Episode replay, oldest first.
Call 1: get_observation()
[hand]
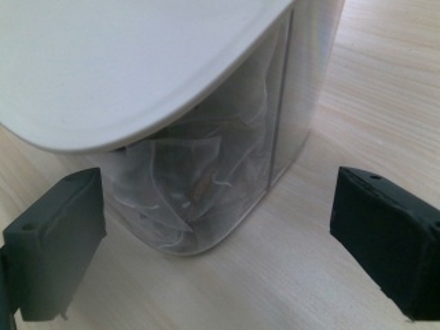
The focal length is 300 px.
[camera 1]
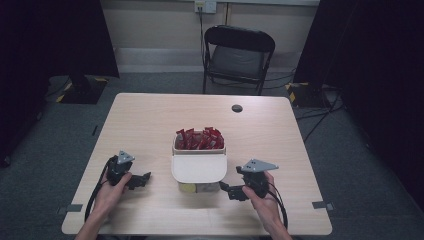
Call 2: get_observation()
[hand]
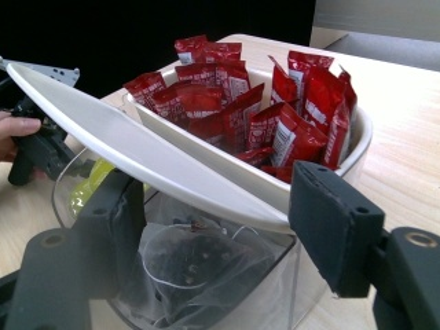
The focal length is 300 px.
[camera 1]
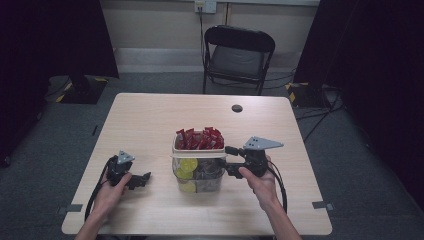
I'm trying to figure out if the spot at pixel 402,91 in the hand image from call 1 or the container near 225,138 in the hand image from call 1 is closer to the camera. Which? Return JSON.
{"value": "container near 225,138 in the hand image from call 1"}
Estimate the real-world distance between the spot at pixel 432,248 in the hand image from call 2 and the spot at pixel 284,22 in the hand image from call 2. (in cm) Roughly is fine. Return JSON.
{"value_cm": 147}
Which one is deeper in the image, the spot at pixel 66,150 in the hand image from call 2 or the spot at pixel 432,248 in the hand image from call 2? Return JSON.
{"value": "spot at pixel 66,150 in the hand image from call 2"}
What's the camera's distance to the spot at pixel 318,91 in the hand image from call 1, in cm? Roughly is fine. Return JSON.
{"value_cm": 19}
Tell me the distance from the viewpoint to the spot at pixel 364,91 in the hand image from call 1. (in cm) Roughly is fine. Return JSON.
{"value_cm": 25}
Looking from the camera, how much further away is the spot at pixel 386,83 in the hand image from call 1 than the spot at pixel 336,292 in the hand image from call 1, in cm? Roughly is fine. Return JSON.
{"value_cm": 10}
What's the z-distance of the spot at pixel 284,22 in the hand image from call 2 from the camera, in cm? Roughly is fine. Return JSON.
{"value_cm": 136}
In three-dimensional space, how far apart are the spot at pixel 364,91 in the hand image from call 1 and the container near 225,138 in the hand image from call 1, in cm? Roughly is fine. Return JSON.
{"value_cm": 18}
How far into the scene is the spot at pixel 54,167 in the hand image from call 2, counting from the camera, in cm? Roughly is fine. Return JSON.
{"value_cm": 31}
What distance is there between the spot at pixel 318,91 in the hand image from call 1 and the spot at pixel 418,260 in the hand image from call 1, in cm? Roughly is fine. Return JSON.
{"value_cm": 13}
